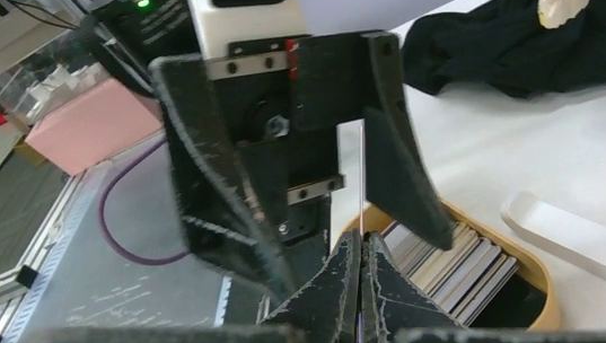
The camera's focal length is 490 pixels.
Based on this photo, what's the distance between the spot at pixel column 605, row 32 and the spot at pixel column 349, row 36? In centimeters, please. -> around 31.9 centimeters
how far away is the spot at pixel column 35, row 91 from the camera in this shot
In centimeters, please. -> around 100.2 centimeters
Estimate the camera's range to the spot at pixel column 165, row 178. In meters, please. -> around 0.799 meters
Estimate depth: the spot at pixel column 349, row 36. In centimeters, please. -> around 26.5 centimeters
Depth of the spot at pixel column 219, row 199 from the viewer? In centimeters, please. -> around 24.1 centimeters
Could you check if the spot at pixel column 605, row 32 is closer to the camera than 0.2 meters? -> no
